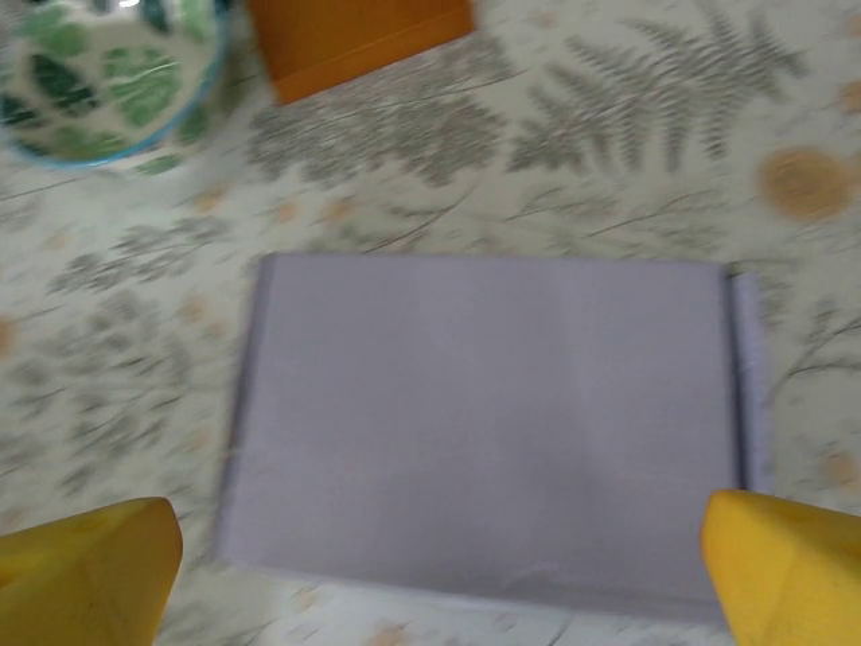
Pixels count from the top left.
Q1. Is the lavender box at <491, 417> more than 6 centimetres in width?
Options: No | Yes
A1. Yes

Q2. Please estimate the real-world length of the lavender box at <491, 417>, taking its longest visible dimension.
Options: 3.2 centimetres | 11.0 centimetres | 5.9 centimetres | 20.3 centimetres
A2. 20.3 centimetres

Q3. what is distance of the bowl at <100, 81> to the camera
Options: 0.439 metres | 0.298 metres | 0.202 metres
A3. 0.298 metres

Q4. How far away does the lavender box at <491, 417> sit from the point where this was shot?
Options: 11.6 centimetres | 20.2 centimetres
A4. 20.2 centimetres

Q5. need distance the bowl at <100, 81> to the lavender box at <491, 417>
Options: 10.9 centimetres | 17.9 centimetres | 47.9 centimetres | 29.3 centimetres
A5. 29.3 centimetres

